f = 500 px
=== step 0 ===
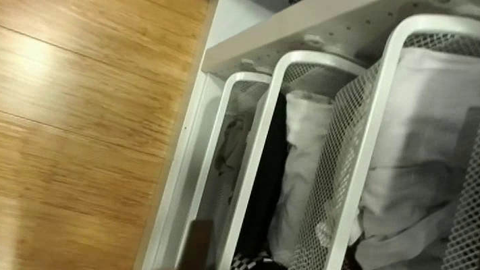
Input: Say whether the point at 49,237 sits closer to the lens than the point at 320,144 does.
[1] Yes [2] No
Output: 2
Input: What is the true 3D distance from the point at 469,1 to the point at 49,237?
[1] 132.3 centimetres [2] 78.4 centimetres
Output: 2
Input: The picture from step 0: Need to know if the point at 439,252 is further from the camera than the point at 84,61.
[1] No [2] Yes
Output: 1
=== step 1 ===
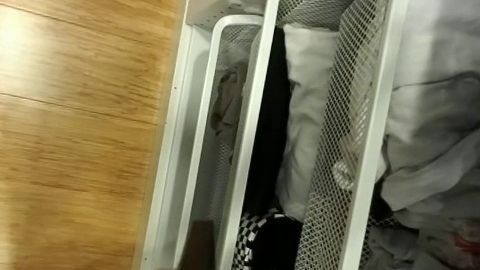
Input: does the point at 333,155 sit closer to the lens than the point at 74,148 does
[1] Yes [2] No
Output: 1
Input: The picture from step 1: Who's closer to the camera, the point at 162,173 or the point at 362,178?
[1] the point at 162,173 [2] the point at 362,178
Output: 2
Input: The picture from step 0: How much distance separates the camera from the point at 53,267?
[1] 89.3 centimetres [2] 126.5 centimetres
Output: 1
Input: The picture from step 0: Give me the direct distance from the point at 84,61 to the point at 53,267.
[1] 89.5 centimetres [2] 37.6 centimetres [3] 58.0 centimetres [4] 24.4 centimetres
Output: 2
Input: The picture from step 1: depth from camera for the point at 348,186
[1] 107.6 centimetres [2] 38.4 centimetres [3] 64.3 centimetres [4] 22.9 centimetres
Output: 2
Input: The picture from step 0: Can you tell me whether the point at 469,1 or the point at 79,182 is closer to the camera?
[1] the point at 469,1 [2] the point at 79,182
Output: 1
